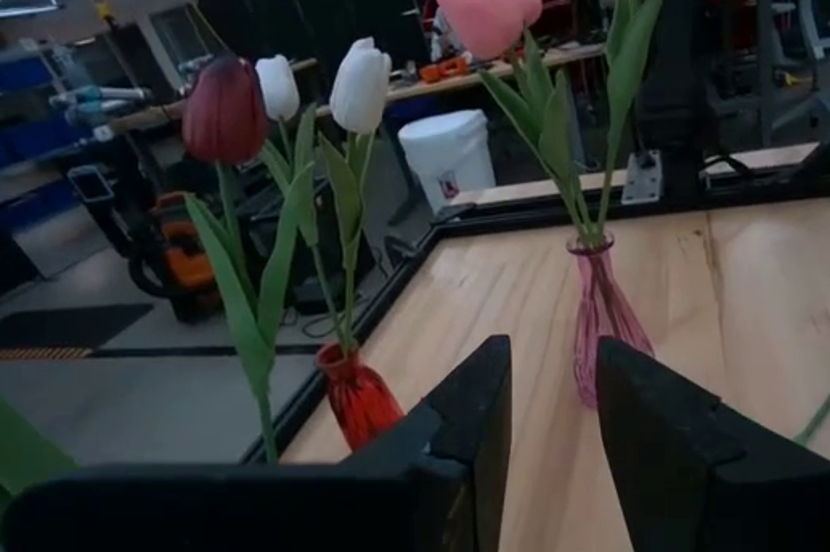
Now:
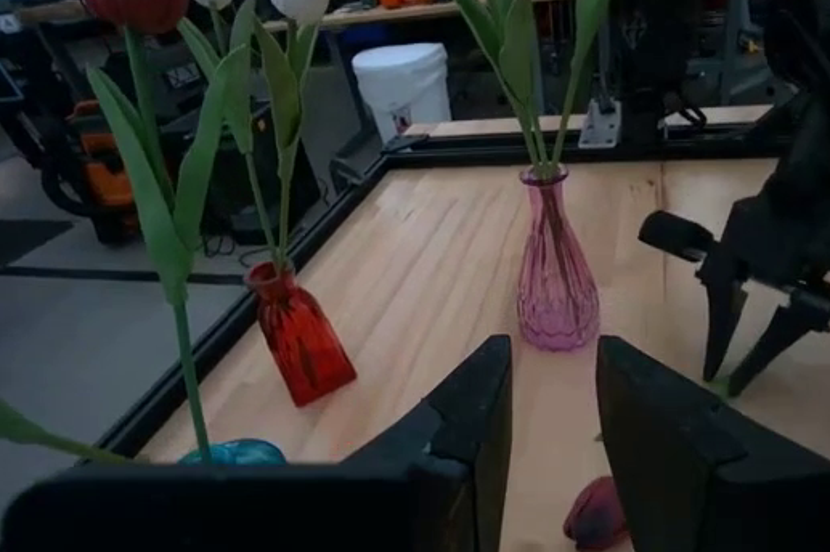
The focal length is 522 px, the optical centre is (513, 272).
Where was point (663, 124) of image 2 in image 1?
[705, 173]
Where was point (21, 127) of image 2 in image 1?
[112, 222]
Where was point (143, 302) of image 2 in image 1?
[216, 376]
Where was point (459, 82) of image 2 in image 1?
[501, 142]
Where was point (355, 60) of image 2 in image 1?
[401, 132]
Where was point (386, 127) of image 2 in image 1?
[433, 193]
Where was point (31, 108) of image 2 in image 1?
[120, 204]
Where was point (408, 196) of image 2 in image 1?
[460, 263]
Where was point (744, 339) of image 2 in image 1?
[813, 392]
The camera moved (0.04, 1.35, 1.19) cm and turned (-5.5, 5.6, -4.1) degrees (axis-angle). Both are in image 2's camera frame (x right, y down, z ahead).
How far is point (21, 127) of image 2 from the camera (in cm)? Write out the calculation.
In image 1: (112, 222)
Lens distortion: small
With the camera's turn undone = (112, 222) rotated by (5.5, -5.6, 4.1) degrees = (23, 130)
Shift in y = 130 - 127 = 3 px, too small to triangulate
Depth by eye ≈ 301.8 cm
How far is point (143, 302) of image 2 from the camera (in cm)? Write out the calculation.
In image 1: (216, 376)
Lens distortion: small
With the camera's turn undone = (216, 376) rotated by (5.5, -5.6, 4.1) degrees = (143, 305)
Shift in y = 305 - 302 = 3 px, too small to triangulate
Depth by eye ≈ 207.7 cm
